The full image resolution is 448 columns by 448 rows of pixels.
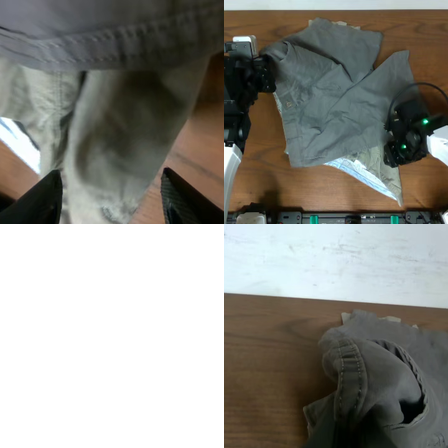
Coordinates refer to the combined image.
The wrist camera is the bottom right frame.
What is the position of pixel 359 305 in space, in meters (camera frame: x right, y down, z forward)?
(0.063, -0.083, 0.540)

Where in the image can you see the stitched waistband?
(350, 379)

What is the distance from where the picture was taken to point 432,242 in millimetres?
424

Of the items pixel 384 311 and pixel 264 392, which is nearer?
pixel 264 392

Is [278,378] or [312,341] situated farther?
[312,341]

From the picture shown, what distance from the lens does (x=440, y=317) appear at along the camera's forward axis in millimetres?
562

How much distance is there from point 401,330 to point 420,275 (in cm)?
14.5

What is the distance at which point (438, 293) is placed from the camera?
21.13 inches

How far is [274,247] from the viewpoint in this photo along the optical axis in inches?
16.42

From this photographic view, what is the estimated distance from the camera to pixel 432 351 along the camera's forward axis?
45.8 cm

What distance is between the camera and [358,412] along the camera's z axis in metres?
0.076

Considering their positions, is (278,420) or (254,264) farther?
(254,264)

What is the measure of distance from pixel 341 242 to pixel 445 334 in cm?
35.0

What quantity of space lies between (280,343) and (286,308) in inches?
4.05

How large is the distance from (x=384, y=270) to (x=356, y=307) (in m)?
0.117

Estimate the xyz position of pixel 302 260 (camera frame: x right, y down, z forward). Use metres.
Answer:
(-0.072, -0.163, 0.444)

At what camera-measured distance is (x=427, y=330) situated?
1.695 ft

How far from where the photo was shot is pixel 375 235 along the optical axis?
40.9 centimetres
